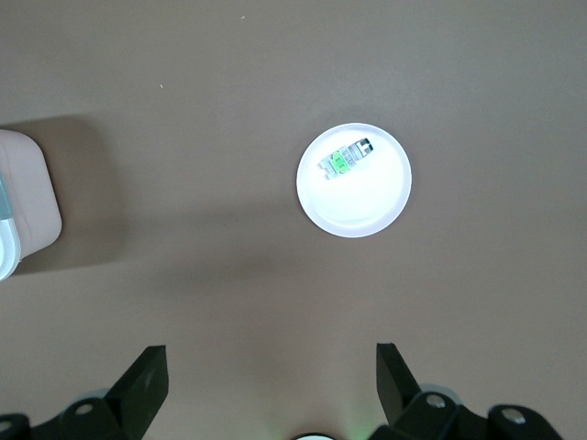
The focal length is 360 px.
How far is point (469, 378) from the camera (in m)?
0.653
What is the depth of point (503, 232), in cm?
59.7
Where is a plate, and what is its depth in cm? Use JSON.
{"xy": [355, 203], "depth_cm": 59.5}
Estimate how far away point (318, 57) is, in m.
0.554
